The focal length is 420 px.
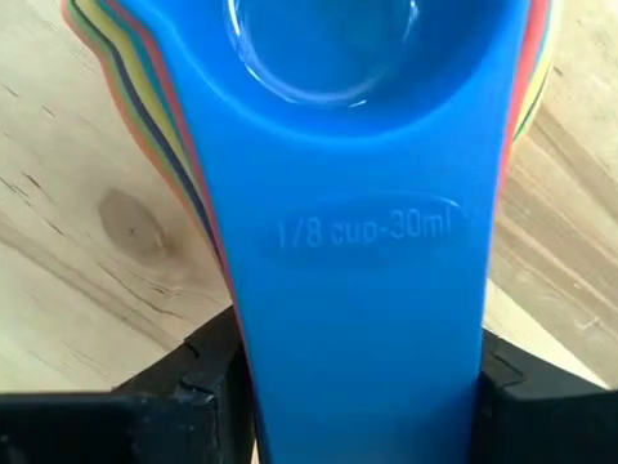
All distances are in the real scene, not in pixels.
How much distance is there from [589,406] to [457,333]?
0.019 m

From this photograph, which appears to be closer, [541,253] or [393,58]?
[393,58]

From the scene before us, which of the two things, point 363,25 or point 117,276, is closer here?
point 363,25

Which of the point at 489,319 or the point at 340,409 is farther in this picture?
the point at 489,319

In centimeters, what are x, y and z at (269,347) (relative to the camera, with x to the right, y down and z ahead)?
(-0.6, 1.8, 6.4)

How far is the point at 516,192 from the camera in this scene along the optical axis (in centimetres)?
14.7

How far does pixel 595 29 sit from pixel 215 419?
0.527 ft

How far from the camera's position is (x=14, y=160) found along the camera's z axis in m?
0.129

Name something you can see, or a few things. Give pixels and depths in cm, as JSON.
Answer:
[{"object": "small blue cup", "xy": [357, 154], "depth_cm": 5.5}, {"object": "flat handles", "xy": [363, 337], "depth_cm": 6.3}]

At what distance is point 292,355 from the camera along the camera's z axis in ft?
0.211

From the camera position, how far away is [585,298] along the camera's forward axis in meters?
0.158

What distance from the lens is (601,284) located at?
0.157 metres

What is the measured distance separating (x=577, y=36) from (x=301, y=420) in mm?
146

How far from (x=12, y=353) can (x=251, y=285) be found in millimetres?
132

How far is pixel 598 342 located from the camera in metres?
0.162

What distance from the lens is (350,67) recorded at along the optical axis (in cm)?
6.3

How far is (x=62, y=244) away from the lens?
13.6 cm

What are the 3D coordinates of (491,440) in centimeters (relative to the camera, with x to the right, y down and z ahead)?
(2.7, 3.1, 6.3)
